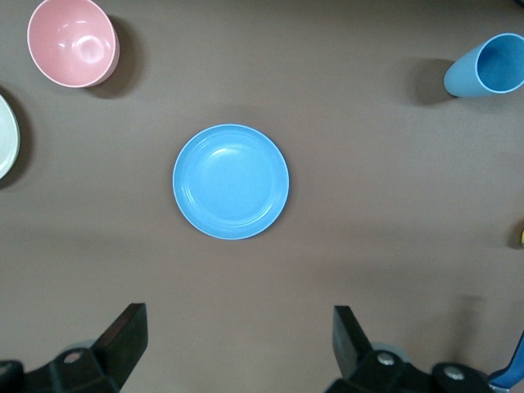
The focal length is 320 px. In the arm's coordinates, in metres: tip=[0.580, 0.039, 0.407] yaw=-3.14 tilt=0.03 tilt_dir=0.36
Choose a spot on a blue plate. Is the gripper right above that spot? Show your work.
Blue plate: pixel (230, 173)
Going straight down, the gripper lands at: (261, 203)
Error right in the picture ≈ -0.055 m
Error up in the picture ≈ 0.052 m
Picture right, in the arm's axes = (cos(yaw), sin(yaw)) = (cos(-3.14), sin(-3.14)) = (-1.000, -0.002)
Picture up, in the arm's axes = (-sin(yaw), cos(yaw)) = (0.002, -1.000)
Move = error right × picture right + error up × picture up = -0.055 × (-1.000, -0.002) + 0.052 × (0.002, -1.000) = (0.055, -0.052) m
Target = tip + move = (0.580, 0.039) + (0.055, -0.052) = (0.635, -0.013) m
Length of the move = √(0.055² + (-0.052)²) = 0.076 m
Lined up (within 0.02 m)? 0.076 ≥ 0.02, so no
